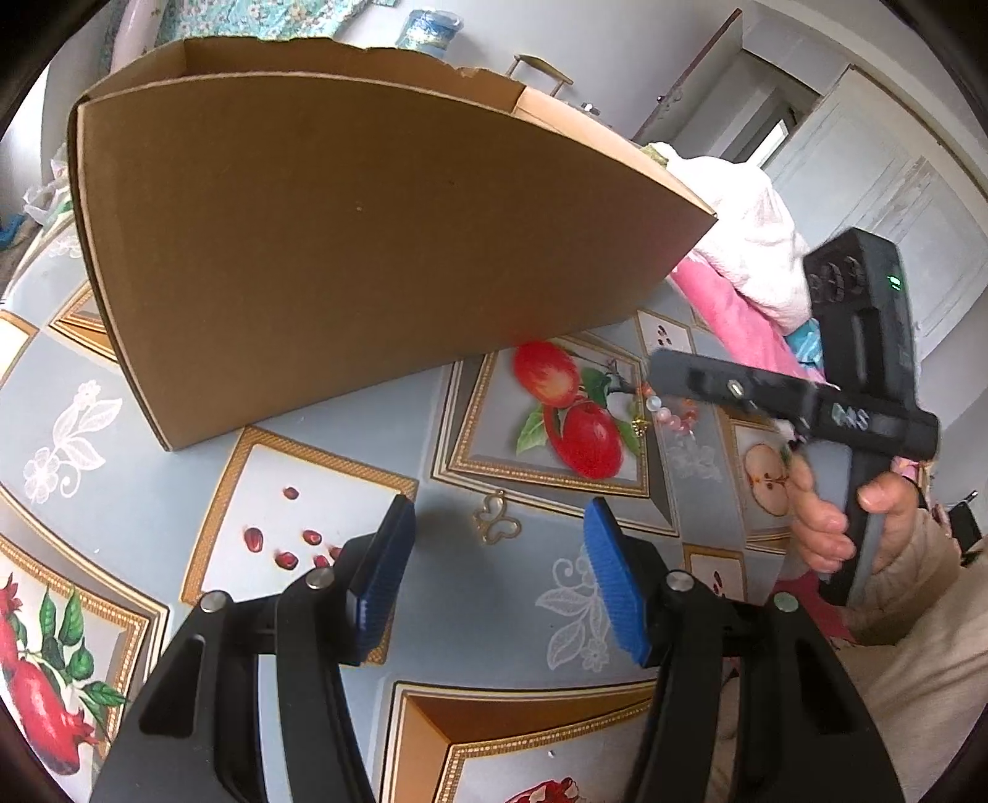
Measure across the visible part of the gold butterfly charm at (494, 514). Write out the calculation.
Physical size: about 1.8 cm
Opposite edges: (488, 494), (503, 539)
Apparent size = sqrt((503 - 488)^2 + (539 - 494)^2) = 47 px
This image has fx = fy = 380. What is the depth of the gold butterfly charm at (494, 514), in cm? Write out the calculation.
Distance = focal length * physical size / apparent size = 380 * 1.8 / 47 = 14.6 cm
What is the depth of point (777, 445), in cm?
27.1
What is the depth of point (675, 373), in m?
0.14
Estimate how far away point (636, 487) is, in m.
0.18
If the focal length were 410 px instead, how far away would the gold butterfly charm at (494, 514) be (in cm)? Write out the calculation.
Distance = focal length * physical size / apparent size = 410 * 1.8 / 47 = 15.7 cm
